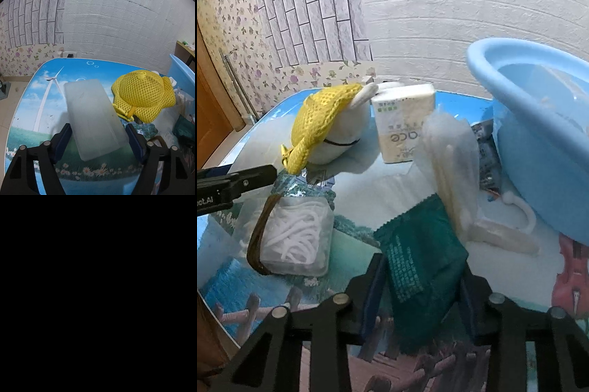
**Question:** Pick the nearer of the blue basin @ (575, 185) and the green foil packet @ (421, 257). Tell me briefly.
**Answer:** The nearer one is the blue basin.

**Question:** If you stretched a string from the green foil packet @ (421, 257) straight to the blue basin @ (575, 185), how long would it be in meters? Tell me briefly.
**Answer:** Roughly 0.089 metres.

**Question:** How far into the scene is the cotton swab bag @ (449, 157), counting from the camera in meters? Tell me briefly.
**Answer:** 0.110 metres.

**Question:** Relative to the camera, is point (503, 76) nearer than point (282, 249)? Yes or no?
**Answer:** Yes.

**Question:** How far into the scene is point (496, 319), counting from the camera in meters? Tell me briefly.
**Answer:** 0.062 metres or so.

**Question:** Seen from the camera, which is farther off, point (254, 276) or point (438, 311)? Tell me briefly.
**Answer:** Point (254, 276).

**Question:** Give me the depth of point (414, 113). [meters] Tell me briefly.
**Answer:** I'd say 0.148 metres.

